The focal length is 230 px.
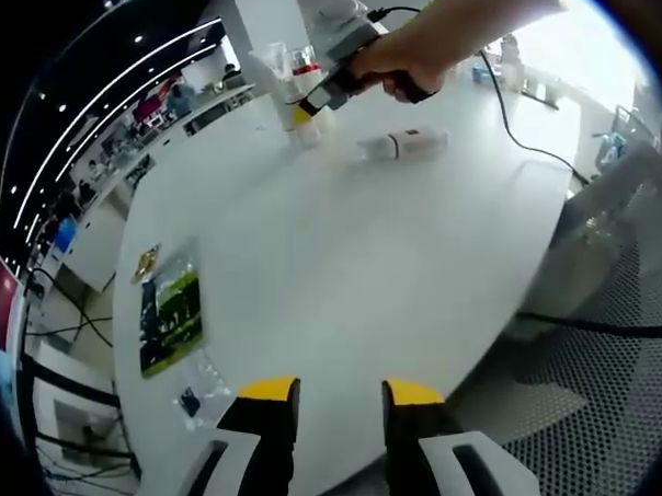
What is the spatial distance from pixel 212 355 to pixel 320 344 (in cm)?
9.9

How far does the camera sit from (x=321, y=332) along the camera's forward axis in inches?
6.16

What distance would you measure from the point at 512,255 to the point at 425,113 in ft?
1.103

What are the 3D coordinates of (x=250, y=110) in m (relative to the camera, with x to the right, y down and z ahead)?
(-0.304, -0.526, 0.724)

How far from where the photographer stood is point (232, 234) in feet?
0.828

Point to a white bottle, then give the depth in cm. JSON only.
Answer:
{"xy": [402, 146], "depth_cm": 25.3}

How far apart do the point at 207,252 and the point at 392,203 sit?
0.213 meters

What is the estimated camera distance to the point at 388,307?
0.512 feet

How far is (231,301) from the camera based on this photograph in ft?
0.635

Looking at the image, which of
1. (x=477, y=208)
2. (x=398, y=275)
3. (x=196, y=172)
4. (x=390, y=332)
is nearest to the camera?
(x=390, y=332)

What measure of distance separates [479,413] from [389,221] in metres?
0.172

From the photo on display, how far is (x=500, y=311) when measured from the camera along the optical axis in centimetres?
13.0

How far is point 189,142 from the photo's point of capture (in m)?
0.738

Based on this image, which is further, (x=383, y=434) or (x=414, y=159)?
(x=414, y=159)

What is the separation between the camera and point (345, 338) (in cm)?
14.9

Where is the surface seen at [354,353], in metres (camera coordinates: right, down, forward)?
(0.015, 0.069, 0.142)

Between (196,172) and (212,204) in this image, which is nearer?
(212,204)

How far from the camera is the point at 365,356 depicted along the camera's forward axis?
13.8 centimetres
